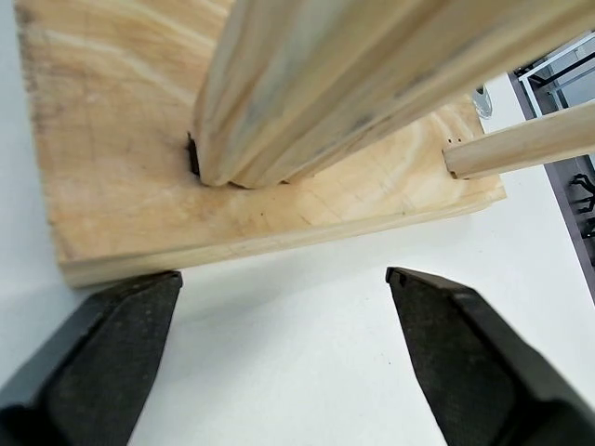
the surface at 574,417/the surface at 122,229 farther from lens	surface at 122,229
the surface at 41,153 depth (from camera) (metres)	0.067
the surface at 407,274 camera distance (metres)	0.087
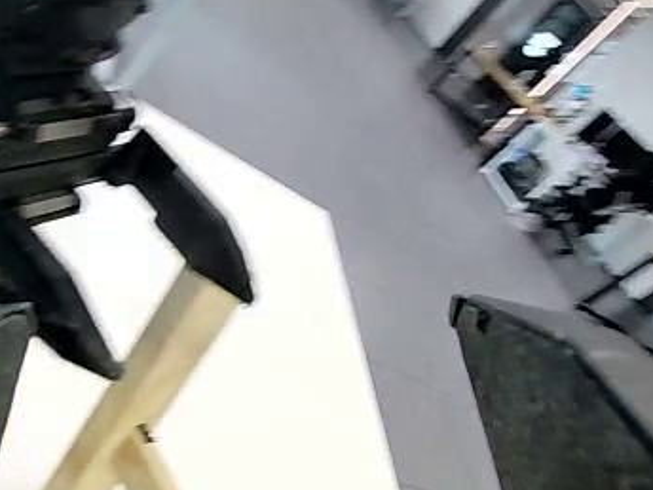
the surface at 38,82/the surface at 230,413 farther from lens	surface at 230,413
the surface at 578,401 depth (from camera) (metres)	0.070
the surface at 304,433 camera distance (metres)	0.531
